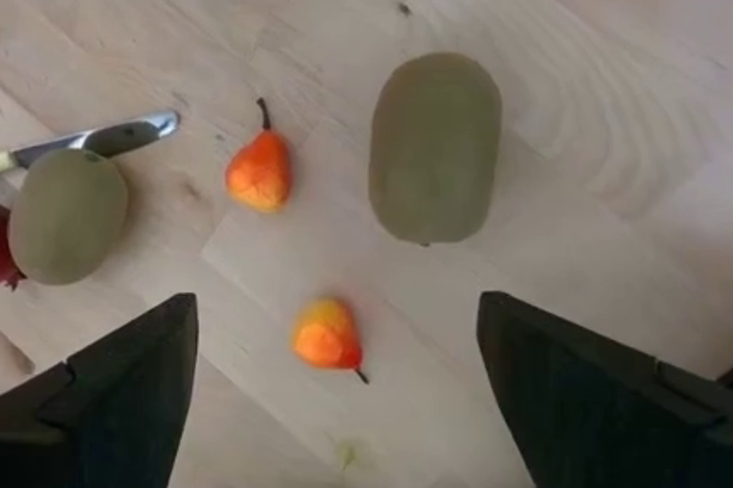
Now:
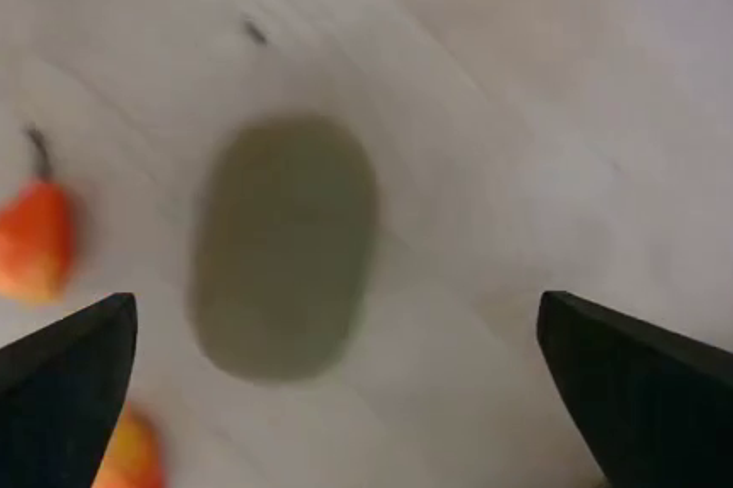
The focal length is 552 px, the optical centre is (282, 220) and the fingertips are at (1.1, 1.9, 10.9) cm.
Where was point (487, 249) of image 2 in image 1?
[604, 149]
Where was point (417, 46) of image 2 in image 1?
out of view
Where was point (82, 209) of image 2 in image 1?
[293, 149]
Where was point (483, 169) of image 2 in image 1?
[595, 83]
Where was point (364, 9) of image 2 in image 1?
out of view
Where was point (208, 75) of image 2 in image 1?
[373, 43]
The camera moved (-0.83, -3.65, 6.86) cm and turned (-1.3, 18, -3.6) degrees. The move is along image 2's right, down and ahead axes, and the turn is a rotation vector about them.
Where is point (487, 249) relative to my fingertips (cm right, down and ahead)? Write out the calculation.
Same point in image 1: (604, 149)
Lens distortion: small
Corrected for the turn = (604, 149) rotated by (1.3, -18, 3.6) degrees = (406, 158)
Disparity in y = 158 − 249 = -91 px
Pixels from centre = 158 − 220 = -62 px
Depth = (focal length × move down − pixels from centre × move ahead) ÷ disparity = (552 × (-3.65) − (-62) × 6.86) ÷ (-91) = (-2014.8 − (-425.32)) ÷ (-91) = -1589.48 ÷ (-91) = 17.5 cm
Right of the camera = (x − centre x) × depth ÷ focal length = (487 − 282) × 17.5 ÷ 552 = 6.5 cm
Down from the camera = (y − centre y) × depth ÷ focal length = (249 − 220) × 17.5 ÷ 552 = 0.9 cm
From the fingertips = (right, down, depth) − fingertips = (6.5, 0.9, 17.5) − (1.1, 1.9, 10.9) = (5.4, -1.0, 6.6) cm
Between the fingers? no
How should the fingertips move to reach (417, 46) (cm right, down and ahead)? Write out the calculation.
Same point in image 1: out of view, so can't triangulate
Depth ≈ 15.4 cm
Right of the camera = (x − centre x) × depth ÷ focal length = (417 − 282) × 15.4 ÷ 552 = 3.8 cm
Down from the camera = (y − centre y) × depth ÷ focal length = (46 − 220) × 15.4 ÷ 552 = -4.9 cm
From the fingertips = (right, down, depth) − fingertips = (3.8, -4.9, 15.4) − (1.1, 1.9, 10.9) = (2.7, -6.8, 4.5) cm
Between the fingers? no
